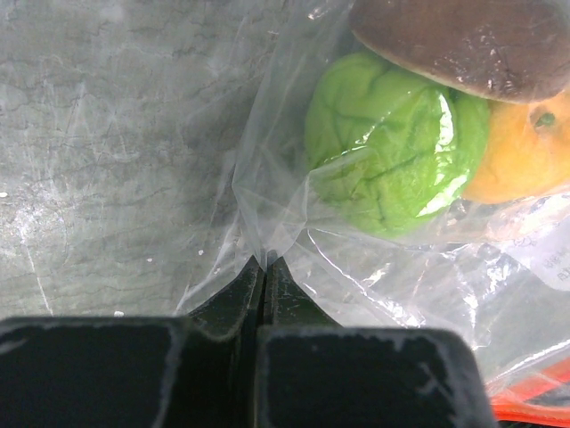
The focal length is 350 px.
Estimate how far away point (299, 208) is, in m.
0.159
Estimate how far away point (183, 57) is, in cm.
12.7
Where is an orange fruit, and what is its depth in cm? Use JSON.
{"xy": [525, 162], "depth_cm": 13.7}
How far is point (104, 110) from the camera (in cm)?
12.4
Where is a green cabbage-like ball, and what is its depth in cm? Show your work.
Location: (396, 140)
Edges: (356, 225), (418, 76)
Apparent size = sqrt((418 - 356)^2 + (225 - 76)^2) = 161 px
Real size ≈ 5.5 cm
Depth = focal length * real size / apparent size = 350 * 5.5 / 161 = 12.0 cm
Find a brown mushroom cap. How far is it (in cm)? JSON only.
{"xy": [495, 49], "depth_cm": 9.9}
